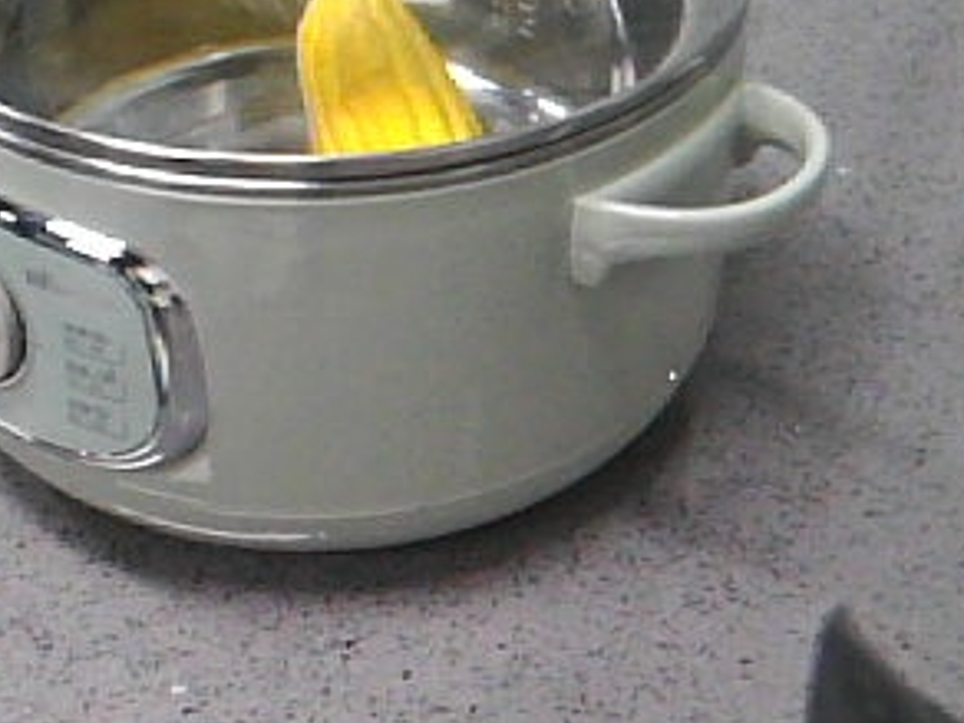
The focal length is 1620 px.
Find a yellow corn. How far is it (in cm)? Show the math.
Position in the image: (378, 90)
Endpoints: (298, 71), (435, 53)
Apparent size = √((435 − 298)² + (71 − 53)²) = 138 px
Real size ≈ 4.3 cm
Depth = focal length × real size / apparent size = 1620 × 4.3 / 138 = 50.5 cm
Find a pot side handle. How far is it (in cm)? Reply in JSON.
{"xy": [612, 229], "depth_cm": 37.4}
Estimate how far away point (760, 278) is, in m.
0.549
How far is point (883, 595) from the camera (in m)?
0.443
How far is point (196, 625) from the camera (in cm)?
43.7
